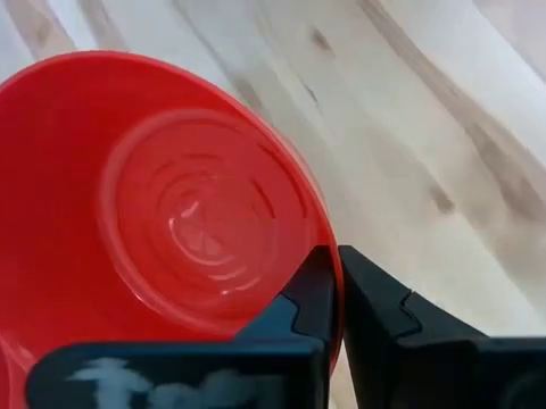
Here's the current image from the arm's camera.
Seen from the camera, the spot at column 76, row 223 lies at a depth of fourteen centimetres.
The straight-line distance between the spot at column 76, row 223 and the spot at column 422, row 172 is twenty centimetres.
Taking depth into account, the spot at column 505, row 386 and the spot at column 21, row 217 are fourteen centimetres apart.
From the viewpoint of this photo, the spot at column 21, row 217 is thirteen centimetres away.
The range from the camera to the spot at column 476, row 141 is twenty-three centimetres.
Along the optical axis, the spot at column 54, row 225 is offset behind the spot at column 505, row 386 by ten centimetres.
